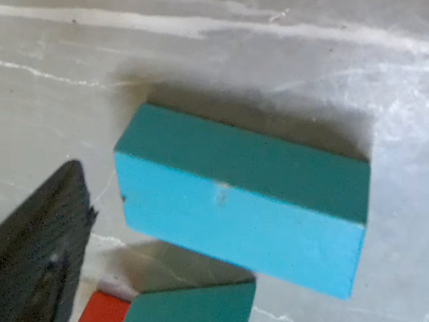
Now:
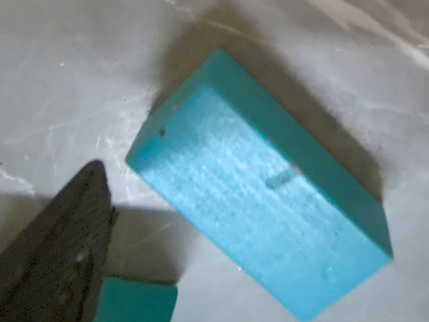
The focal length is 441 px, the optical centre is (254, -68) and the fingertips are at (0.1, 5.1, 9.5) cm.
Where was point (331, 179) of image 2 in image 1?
[269, 174]
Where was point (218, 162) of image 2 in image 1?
[173, 203]
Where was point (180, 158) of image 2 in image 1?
[149, 211]
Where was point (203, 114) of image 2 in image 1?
[135, 175]
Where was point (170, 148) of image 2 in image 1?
[137, 206]
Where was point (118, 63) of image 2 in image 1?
[95, 140]
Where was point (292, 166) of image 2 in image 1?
[222, 184]
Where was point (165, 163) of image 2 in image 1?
[144, 218]
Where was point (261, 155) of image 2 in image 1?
[195, 185]
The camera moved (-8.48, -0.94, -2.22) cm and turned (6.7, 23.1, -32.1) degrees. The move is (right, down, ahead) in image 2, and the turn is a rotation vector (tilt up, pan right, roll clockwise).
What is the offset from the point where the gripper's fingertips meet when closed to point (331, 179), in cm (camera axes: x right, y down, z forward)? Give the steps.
In image 1: (269, 174)
Lens distortion: small
Corrected for the turn = (269, 174) rotated by (-6.7, -23.1, 32.1) degrees = (-99, 194)
Shift in x = -99 - 331 = -430 px
Pixels from centre = -99 - 254 = -353 px
Depth = (focal length * move right - pixels from centre * move ahead) / shift = (441 * (-8.48) - (-353) * (-2.22)) / (-430) = (-3739.68 - 783.66) / (-430) = -4523.34 / (-430) = 10.5 cm
Right of the camera ≈ 1.8 cm
Down from the camera ≈ 5.5 cm
From the fingertips = (right, down, depth) - fingertips = (1.8, 5.5, 10.5) - (0.1, 5.1, 9.5) = (1.7, 0.4, 1.0) cm
Between the fingers? maybe
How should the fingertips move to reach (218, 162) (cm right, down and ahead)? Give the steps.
In image 1: (173, 203)
Lens distortion: small
Corrected for the turn = (173, 203) rotated by (-6.7, -23.1, 32.1) degrees = (-265, 188)
Shift in x = -265 - 218 = -483 px
Pixels from centre = -265 - 254 = -519 px
Depth = (focal length * move right - pixels from centre * move ahead) / shift = (441 * (-8.48) - (-519) * (-2.22)) / (-483) = (-3739.68 - 1152.18) / (-483) = -4891.86 / (-483) = 10.1 cm
Right of the camera ≈ -0.8 cm
Down from the camera ≈ 4.9 cm
From the fingertips = (right, down, depth) - fingertips = (-0.8, 4.9, 10.1) - (0.1, 5.1, 9.5) = (-0.9, -0.2, 0.6) cm
Between the fingers? maybe
